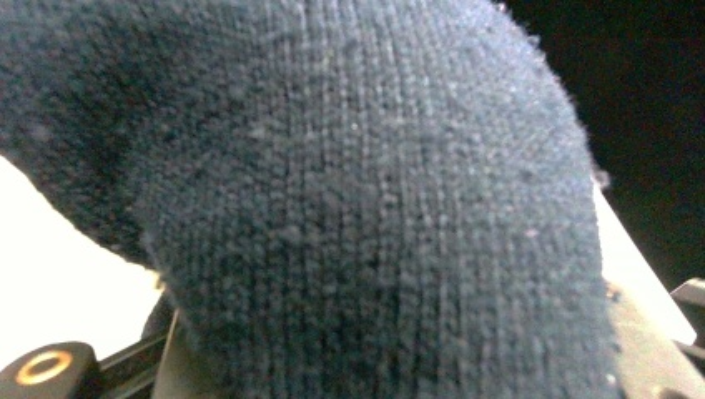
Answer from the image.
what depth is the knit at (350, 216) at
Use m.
0.052 m
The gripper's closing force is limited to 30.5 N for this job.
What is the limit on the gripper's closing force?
The closing force is limited to 30.5 N.
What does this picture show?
A close-up of dark blue-grey knitted fabric fills most of the view, with parts of a gripper at the lower edges and bright white and black areas behind.
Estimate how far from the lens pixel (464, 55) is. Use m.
0.059 m
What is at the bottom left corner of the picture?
A dark gripper part with a brass-coloured ring
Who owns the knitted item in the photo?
The photo can't tell.
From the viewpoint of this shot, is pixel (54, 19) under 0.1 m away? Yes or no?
Yes
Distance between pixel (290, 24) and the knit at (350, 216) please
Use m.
0.032 m
